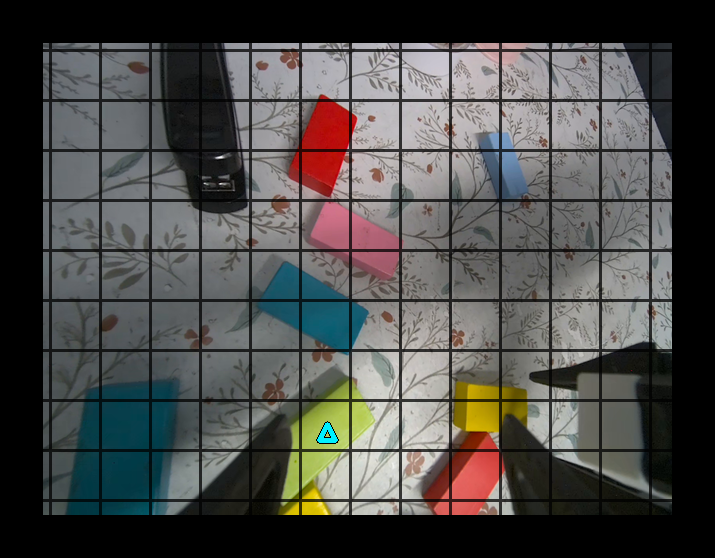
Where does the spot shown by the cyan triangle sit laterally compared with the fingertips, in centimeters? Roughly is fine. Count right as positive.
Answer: -4
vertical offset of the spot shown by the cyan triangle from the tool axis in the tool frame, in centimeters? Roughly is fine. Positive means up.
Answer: -5
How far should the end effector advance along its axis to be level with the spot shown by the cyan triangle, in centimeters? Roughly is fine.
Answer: 3
